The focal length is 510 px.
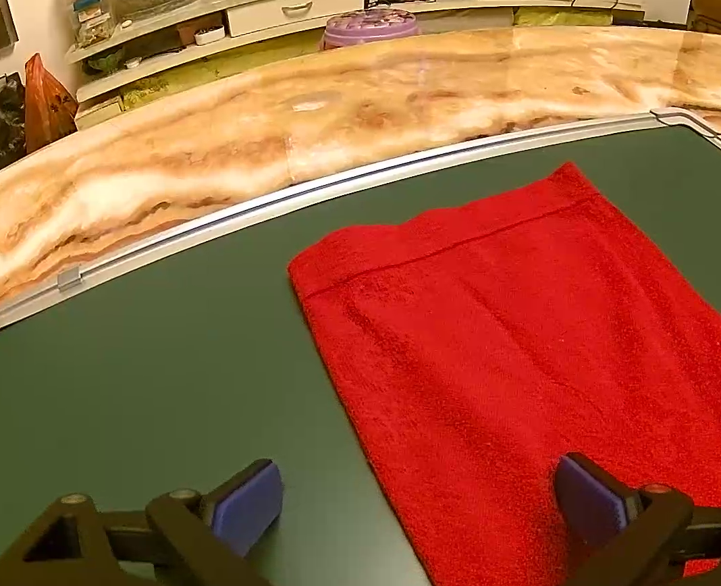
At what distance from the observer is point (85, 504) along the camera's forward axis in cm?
8.3

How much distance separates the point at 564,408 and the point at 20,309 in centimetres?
27.6

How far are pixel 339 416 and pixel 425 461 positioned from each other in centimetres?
3.6

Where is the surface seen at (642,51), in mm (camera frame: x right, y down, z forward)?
(336, -313, 502)

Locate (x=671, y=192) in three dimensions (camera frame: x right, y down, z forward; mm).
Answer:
(184, -66, 257)

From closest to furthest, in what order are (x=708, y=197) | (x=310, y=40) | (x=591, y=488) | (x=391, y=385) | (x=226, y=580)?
(x=226, y=580) < (x=591, y=488) < (x=391, y=385) < (x=708, y=197) < (x=310, y=40)

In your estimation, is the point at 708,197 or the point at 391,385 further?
the point at 708,197

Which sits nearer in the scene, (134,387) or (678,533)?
(678,533)

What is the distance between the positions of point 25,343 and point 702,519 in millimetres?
284

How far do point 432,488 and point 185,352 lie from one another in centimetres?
11.6

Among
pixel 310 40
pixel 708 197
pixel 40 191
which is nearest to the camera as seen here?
pixel 708 197

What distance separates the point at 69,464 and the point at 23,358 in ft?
0.252

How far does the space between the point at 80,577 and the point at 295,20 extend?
174.5 cm

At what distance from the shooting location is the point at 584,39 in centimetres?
52.2

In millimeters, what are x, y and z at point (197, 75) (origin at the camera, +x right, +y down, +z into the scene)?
(-557, -733, 1513)

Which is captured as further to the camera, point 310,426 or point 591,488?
point 310,426

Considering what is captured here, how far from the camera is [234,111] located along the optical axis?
40.8 centimetres

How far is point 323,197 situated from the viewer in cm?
26.8

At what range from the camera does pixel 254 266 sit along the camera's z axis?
23.4 centimetres

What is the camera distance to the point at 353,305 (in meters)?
0.201

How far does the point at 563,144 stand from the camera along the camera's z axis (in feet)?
0.973

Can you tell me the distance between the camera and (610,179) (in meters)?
0.266

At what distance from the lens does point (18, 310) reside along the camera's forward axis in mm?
235
